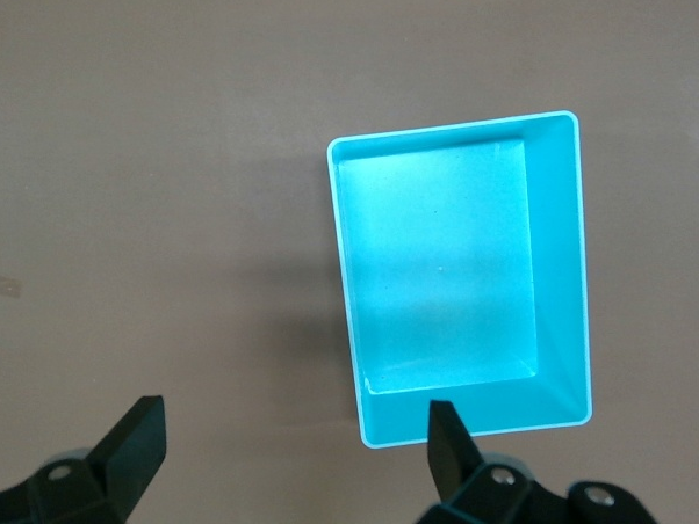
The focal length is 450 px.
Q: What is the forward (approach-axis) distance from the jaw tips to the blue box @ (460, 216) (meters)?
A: approx. 0.382 m
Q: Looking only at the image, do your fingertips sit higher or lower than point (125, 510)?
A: higher
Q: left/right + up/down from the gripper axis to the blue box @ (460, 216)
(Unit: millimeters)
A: right: 170 mm, up: 53 mm
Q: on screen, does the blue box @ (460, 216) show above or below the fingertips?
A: above
